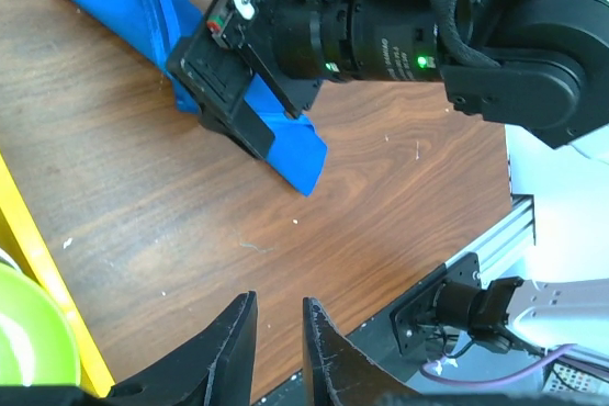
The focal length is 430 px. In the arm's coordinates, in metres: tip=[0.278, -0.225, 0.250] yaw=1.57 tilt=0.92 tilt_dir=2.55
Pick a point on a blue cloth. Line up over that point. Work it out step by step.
Blue cloth: pixel (133, 0)
Going straight down, the gripper lands at: (110, 233)
Error right in the picture ≈ 0.014 m
Error up in the picture ≈ 0.168 m
Picture right, in the arm's axes = (cos(yaw), sin(yaw)) = (cos(1.57), sin(1.57)) = (0.001, 1.000)
Picture up, in the arm's axes = (-sin(yaw), cos(yaw)) = (-1.000, 0.001)
Move = error right × picture right + error up × picture up = 0.014 × (0.001, 1.000) + 0.168 × (-1.000, 0.001) = (-0.168, 0.014) m
Goal = tip + move = (0.278, -0.225) + (-0.168, 0.014) = (0.110, -0.211) m
Distance to move = √((-0.168)² + 0.014²) = 0.169 m
Lined up before the move (within 0.02 m)? 0.169 ≥ 0.02, so no
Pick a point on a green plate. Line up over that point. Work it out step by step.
Green plate: pixel (8, 337)
Going straight down, the gripper lands at: (110, 233)
Error right in the picture ≈ -0.073 m
Error up in the picture ≈ -0.049 m
Picture right, in the arm's axes = (cos(yaw), sin(yaw)) = (cos(1.57), sin(1.57)) = (0.001, 1.000)
Picture up, in the arm's axes = (-sin(yaw), cos(yaw)) = (-1.000, 0.001)
Move = error right × picture right + error up × picture up = -0.073 × (0.001, 1.000) + (-0.049) × (-1.000, 0.001) = (0.049, -0.073) m
Goal = tip + move = (0.278, -0.225) + (0.049, -0.073) = (0.327, -0.298) m
Distance to move = √(0.049² + (-0.073)²) = 0.088 m
Lined up before the move (within 0.02 m)? 0.088 ≥ 0.02, so no
